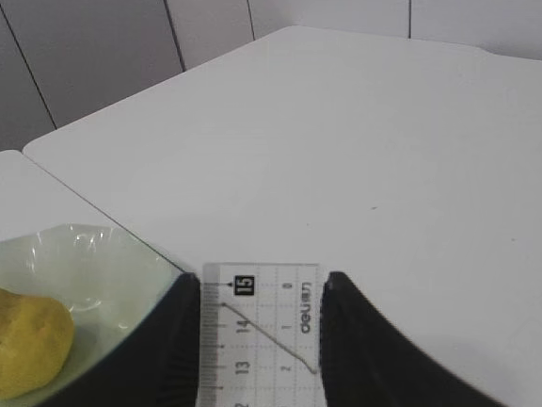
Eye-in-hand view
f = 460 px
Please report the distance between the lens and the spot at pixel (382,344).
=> 3.3 in.
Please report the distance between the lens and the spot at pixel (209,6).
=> 46.6 in.
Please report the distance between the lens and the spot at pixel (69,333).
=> 13.0 in.
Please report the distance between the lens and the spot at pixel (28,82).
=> 43.6 in.
